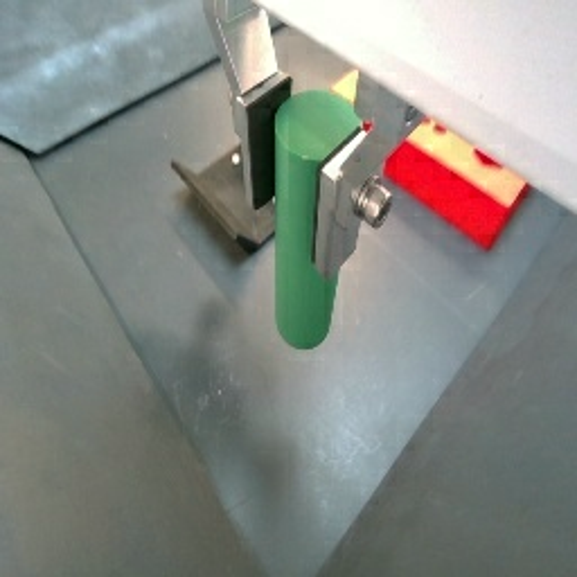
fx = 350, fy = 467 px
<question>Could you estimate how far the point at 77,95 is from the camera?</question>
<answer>around 485 mm</answer>
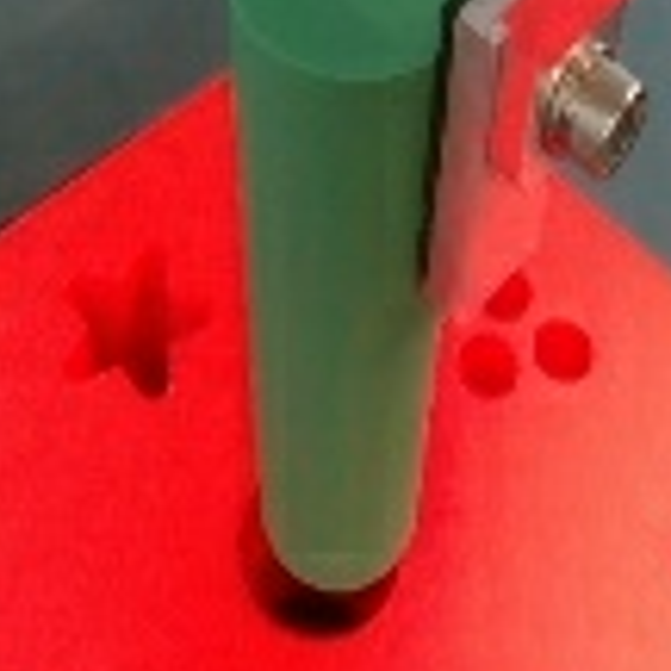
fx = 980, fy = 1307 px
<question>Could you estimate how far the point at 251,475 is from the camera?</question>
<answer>around 222 mm</answer>
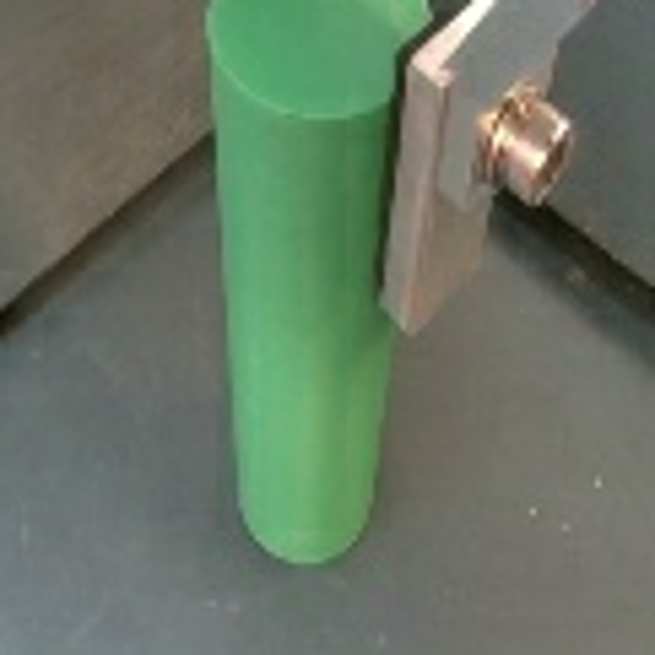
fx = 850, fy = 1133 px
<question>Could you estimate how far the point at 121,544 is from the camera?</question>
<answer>around 195 mm</answer>
